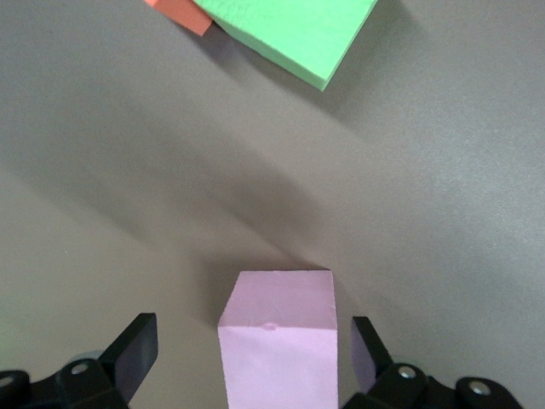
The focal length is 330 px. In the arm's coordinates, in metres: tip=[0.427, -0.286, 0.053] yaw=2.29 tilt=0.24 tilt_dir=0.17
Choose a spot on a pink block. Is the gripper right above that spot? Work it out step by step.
Pink block: pixel (277, 327)
Spot straight below the gripper: (254, 333)
Gap right in the image ≈ 0.012 m
Gap up in the image ≈ 0.004 m
Image right, in the arm's axes = (cos(yaw), sin(yaw)) = (cos(2.29), sin(2.29)) = (-0.659, 0.752)
Image up, in the arm's axes = (-sin(yaw), cos(yaw)) = (-0.752, -0.659)
Move = gap right × image right + gap up × image up = 0.012 × (-0.659, 0.752) + 0.004 × (-0.752, -0.659) = (-0.011, 0.006) m
Target = tip + move = (0.427, -0.286) + (-0.011, 0.006) = (0.416, -0.280) m
Length of the move = √((-0.011)² + 0.006²) = 0.013 m
Lined up (within 0.02 m)? 0.013 < 0.02, so yes
